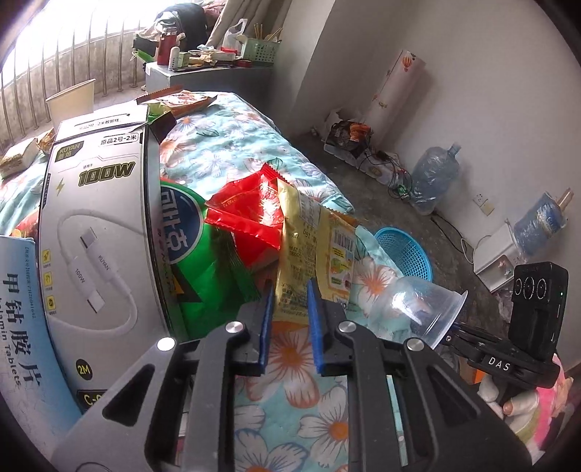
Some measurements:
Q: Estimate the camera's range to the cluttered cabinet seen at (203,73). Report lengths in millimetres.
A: Approximately 683 mm.
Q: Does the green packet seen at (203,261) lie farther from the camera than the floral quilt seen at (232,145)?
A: no
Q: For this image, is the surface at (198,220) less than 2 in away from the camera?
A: no
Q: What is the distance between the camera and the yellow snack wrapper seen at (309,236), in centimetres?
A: Around 14.2 cm.
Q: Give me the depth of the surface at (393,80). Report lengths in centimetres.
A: About 99.2 cm from the camera.
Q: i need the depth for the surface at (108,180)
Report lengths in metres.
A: I'd say 0.090 m.
